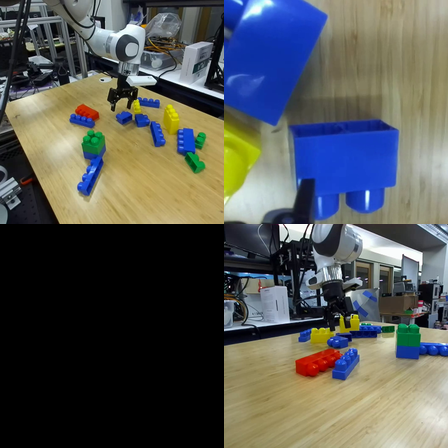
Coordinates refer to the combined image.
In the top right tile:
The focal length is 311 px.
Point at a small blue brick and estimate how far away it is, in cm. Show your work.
Location: (346, 156)
Endpoints: (294, 173), (396, 165)
Size in pixels = √((396 − 294)² + (173 − 165)²) = 102 px
True size ≈ 6.1 cm
Distance from the camera = focal length × true size ÷ size in pixels = 311 × 6.1 ÷ 102 = 18.6 cm
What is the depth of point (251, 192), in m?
0.21
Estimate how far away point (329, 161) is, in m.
0.17
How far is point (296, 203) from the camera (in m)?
0.13
